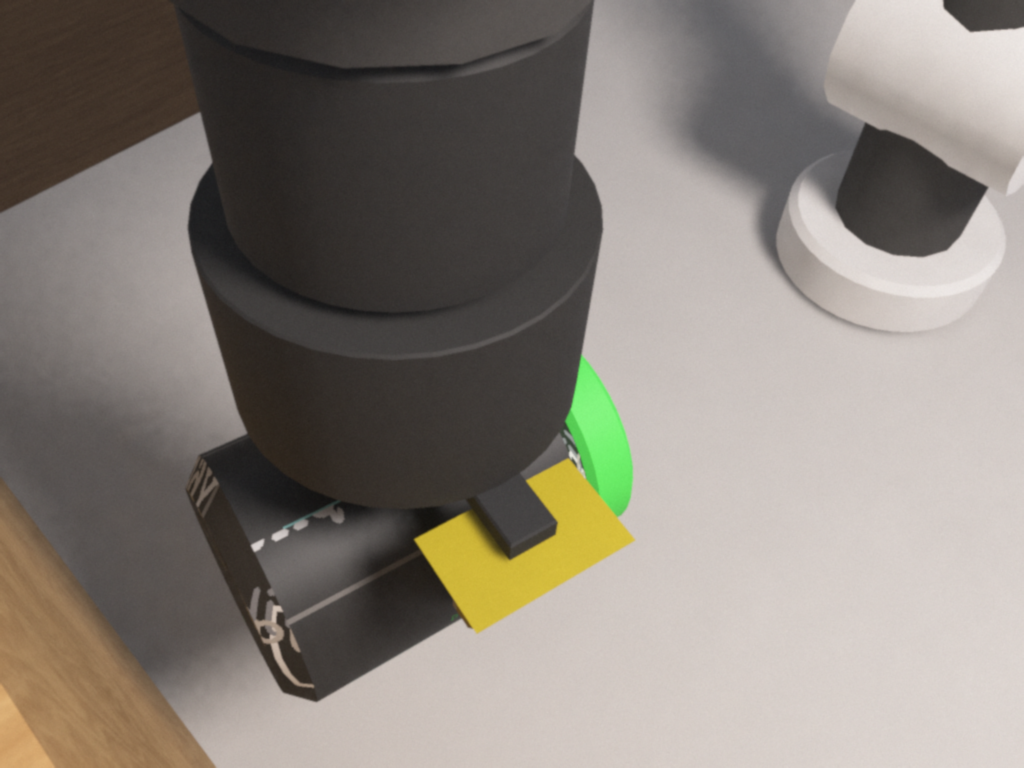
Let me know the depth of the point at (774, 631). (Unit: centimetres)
38.2 cm

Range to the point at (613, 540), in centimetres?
18.7 cm

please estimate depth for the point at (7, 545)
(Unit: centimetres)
22.8 cm

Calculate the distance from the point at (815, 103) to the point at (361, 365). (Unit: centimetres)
52.7 cm

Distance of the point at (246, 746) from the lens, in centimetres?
35.2 cm

